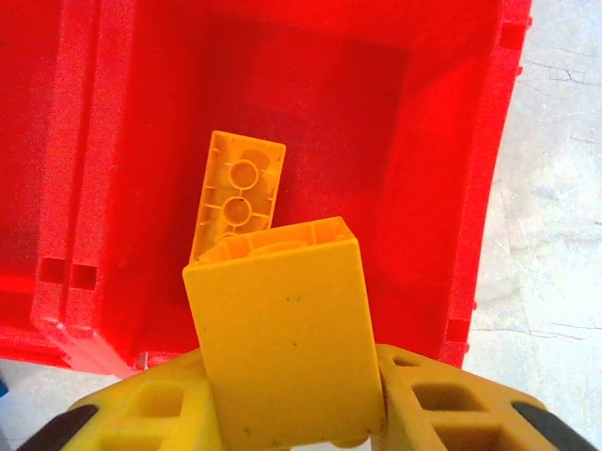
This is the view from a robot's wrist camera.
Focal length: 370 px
Is the distance from the camera to pixel x=170, y=270 greater than the distance to pixel x=412, y=296? (Y/N)
=> Y
At what distance from the camera does the flat orange-yellow plastic brick seen at x=237, y=193 appear? Answer in centimeters. Roughly is fine.
=> 16
is pixel x=144, y=366 nearer to camera compared to pixel x=364, y=422
(Y/N)
=> N
